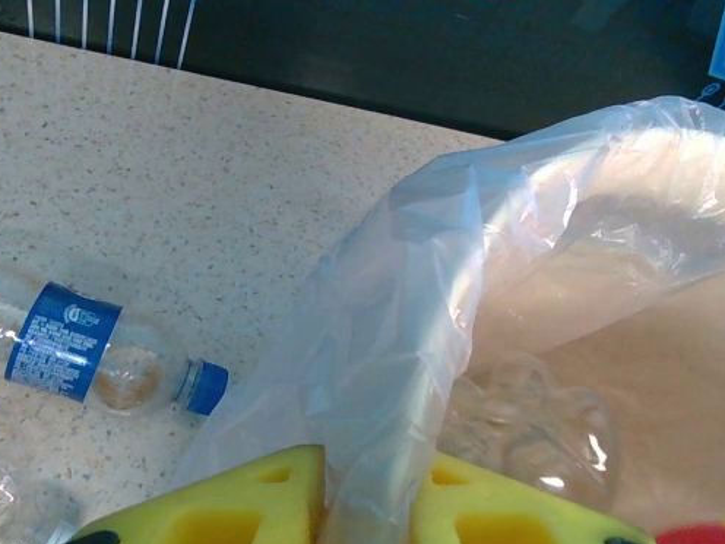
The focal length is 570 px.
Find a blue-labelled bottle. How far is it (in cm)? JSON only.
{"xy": [76, 348], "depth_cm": 29.4}
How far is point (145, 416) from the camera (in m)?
0.344
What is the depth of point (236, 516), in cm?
6.9
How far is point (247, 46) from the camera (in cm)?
46.5
